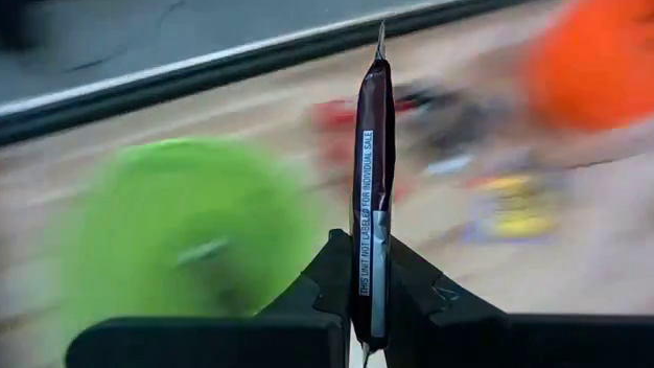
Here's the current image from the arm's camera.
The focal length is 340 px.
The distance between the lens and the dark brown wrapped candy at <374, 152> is 8 cm.
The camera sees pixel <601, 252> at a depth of 36 cm.
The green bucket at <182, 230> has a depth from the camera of 28 cm.
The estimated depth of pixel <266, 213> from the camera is 29 cm.
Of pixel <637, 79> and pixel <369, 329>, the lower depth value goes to pixel <369, 329>.
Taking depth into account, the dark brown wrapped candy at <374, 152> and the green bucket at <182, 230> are 25 cm apart.
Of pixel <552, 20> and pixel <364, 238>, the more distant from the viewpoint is pixel <552, 20>.
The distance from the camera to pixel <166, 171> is 22 cm.
